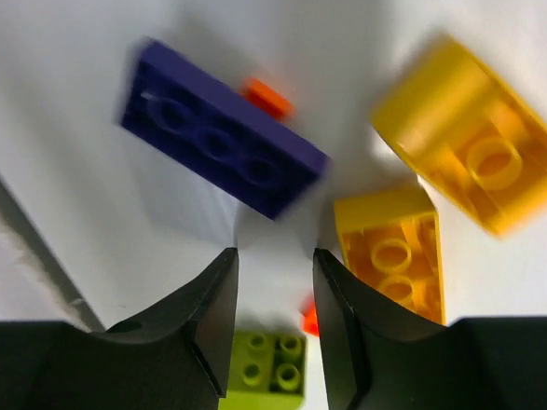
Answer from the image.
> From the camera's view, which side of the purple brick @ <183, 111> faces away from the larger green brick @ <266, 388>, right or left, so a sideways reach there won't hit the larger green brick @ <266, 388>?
Left.
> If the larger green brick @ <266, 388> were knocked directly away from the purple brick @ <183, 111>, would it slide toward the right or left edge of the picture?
Right.
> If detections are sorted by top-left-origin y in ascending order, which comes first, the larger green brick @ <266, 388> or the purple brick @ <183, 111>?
The purple brick.
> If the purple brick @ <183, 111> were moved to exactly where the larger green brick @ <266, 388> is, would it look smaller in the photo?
Yes.
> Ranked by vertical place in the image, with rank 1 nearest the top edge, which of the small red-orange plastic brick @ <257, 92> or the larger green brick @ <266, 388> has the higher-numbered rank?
The larger green brick.
